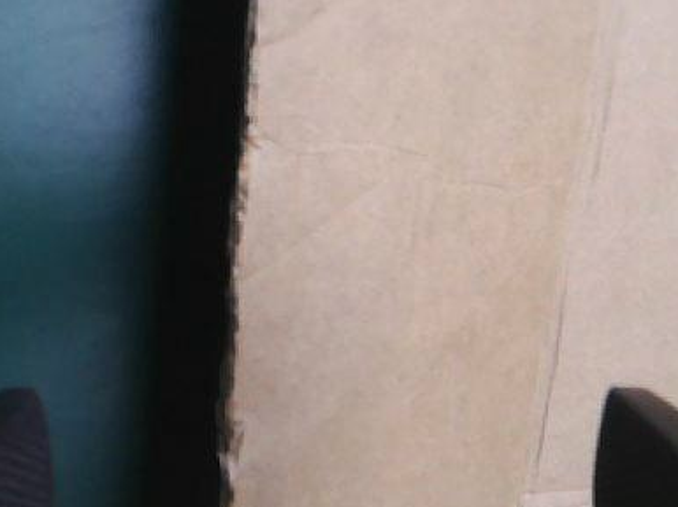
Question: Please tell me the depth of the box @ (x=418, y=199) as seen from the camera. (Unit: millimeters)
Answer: 187 mm

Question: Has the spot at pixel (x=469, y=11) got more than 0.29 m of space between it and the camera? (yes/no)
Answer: No

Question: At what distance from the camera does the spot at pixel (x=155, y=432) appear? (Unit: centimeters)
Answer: 17 cm

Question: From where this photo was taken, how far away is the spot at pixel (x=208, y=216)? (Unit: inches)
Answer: 7 in

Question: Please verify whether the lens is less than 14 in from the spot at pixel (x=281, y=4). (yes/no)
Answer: Yes

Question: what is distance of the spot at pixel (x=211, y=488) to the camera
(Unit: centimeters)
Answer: 18 cm

